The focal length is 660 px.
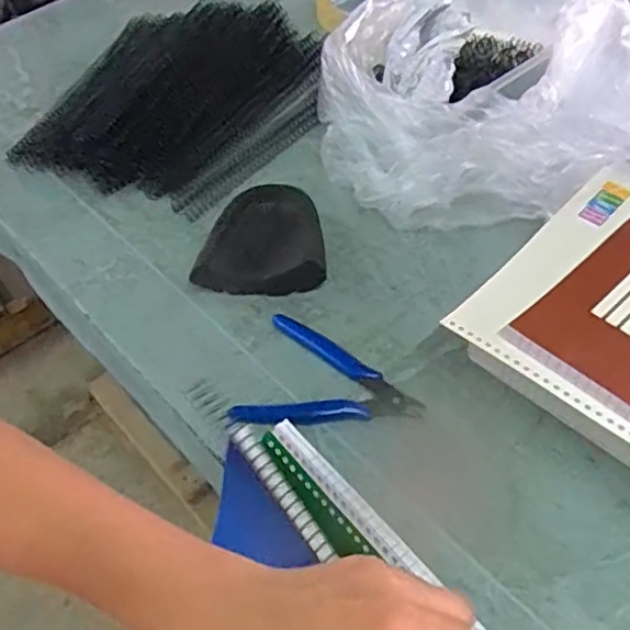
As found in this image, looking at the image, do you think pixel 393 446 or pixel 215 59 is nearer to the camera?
pixel 393 446

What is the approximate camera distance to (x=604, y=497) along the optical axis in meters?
0.390

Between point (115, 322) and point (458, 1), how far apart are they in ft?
1.594

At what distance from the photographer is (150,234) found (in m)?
0.573

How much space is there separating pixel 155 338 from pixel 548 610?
316 millimetres

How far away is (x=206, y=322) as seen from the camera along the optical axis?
0.501 meters

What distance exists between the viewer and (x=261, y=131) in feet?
2.143

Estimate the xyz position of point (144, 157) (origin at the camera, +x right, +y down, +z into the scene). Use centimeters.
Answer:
(-16.3, -15.1, 63.2)

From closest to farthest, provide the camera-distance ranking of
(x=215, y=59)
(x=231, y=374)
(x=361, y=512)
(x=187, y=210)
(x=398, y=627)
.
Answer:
(x=398, y=627) < (x=361, y=512) < (x=231, y=374) < (x=187, y=210) < (x=215, y=59)

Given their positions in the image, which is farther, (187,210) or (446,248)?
(187,210)

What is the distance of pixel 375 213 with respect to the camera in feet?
1.831

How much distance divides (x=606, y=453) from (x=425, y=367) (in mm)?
126

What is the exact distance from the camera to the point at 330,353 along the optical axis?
466 millimetres

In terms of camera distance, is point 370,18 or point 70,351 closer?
point 370,18

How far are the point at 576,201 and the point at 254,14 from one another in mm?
457

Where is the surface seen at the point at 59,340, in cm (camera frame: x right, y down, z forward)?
(-64.4, 6.5, 166.7)

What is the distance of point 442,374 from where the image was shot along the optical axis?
1.491 feet

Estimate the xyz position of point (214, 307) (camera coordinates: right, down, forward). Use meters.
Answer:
(-0.078, -0.006, 0.511)

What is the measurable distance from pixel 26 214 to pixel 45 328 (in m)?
1.119

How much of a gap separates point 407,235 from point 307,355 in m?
0.144

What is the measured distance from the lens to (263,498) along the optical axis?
1.227 feet

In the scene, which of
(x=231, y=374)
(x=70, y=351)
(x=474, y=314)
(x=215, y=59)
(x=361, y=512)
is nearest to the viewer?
(x=361, y=512)

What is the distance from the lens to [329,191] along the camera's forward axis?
1.930 ft
